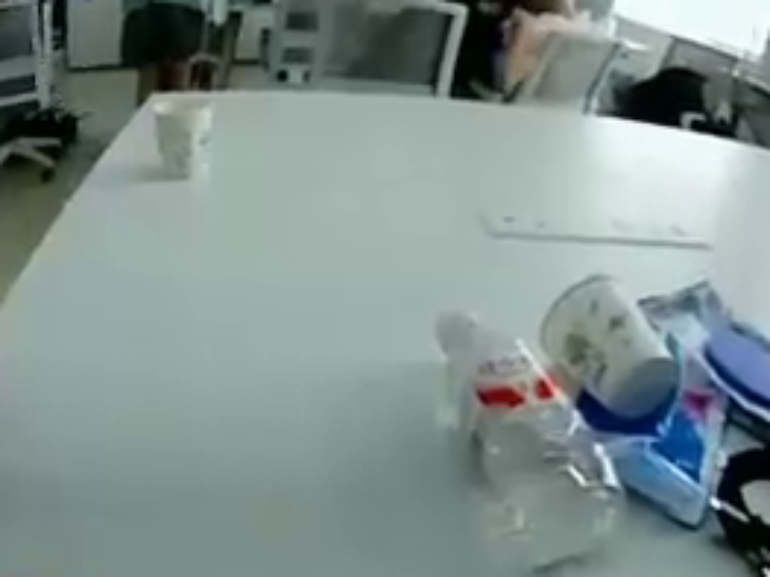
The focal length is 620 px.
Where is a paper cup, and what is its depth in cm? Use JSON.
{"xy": [604, 347], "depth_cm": 37.1}
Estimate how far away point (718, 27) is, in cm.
303.4
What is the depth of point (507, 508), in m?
0.33
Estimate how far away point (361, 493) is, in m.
0.33
